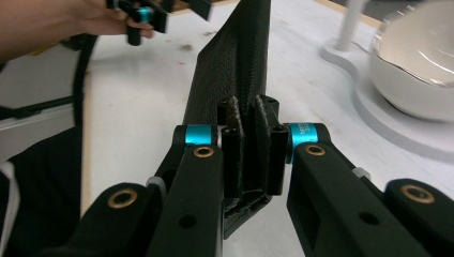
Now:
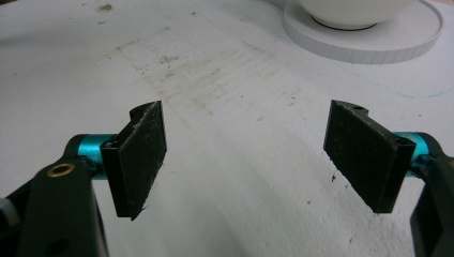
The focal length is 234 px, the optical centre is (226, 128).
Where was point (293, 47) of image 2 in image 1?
[361, 125]
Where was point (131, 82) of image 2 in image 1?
hidden
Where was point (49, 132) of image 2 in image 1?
[133, 171]
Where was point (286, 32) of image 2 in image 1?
[354, 106]
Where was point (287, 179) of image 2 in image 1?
out of view
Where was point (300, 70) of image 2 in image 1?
[365, 154]
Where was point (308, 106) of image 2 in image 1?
hidden
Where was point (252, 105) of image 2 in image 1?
hidden
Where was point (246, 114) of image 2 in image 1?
hidden
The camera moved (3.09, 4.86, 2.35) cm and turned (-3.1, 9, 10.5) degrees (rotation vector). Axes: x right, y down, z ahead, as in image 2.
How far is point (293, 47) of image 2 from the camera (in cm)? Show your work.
Match in image 1: (361, 125)
Lens distortion: small
With the camera's turn undone = (361, 125) rotated by (3.1, -9, -10.5) degrees = (313, 93)
Parallax in y = 93 - 47 = 46 px
Pixels from centre = 93 - 128 = -35 px
Depth = (focal length · move down - pixels from centre · move ahead) / parallax = (234 · 4.86 - (-35) · 2.35) / 46 = (1137.24 - (-82.25)) / 46 = 1219.49 / 46 = 26.5 cm
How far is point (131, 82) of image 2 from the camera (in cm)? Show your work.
Match in image 1: hidden, so can't triangulate
Depth ≈ 23.9 cm
